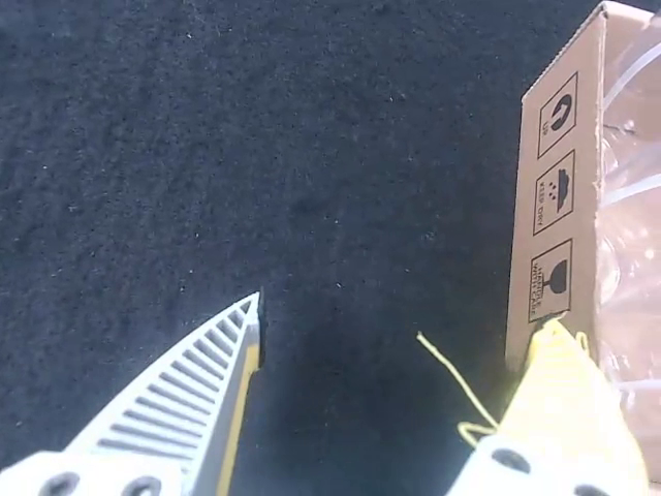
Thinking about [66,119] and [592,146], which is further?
[66,119]

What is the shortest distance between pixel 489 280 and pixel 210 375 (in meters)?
0.111

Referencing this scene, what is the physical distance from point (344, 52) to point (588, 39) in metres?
0.089

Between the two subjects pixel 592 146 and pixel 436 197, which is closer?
pixel 592 146

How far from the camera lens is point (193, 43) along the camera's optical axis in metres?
0.186

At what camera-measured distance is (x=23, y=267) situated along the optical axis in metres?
0.152

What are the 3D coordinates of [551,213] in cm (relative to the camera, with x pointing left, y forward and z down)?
(-7.4, 15.0, -0.9)

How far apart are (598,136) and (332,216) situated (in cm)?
8.6

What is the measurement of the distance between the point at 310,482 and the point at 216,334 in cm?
6.3

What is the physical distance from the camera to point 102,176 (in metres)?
0.165

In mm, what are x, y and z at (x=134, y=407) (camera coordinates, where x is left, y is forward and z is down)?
(36, 92, 32)

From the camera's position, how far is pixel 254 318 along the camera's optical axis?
0.397ft

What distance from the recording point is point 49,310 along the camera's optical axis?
14.9 cm

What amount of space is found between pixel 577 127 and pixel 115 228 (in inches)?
5.96

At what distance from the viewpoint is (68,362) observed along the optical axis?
14.5 cm

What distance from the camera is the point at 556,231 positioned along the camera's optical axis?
5.68 inches

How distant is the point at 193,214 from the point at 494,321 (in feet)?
0.370

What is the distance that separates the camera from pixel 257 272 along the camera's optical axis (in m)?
0.162

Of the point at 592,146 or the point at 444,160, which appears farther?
the point at 444,160

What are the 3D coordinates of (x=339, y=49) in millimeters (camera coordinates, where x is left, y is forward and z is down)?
(-9, 194, -79)

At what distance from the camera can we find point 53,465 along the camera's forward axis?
7.3 cm
